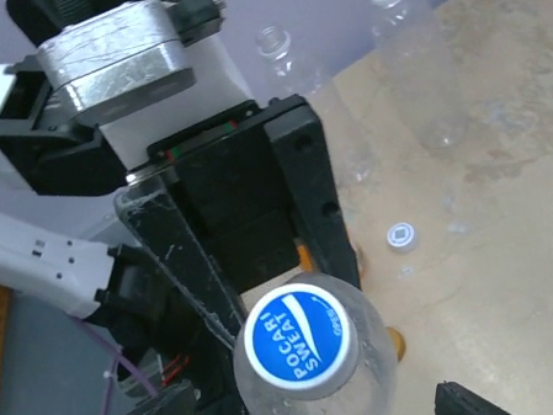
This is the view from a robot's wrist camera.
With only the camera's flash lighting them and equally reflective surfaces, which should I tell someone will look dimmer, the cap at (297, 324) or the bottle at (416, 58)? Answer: The bottle.
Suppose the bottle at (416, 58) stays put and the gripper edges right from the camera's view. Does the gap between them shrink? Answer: Yes.
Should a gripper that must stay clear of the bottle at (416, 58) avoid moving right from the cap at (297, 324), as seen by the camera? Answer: Yes.
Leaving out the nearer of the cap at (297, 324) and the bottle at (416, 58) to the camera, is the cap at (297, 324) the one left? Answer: No.
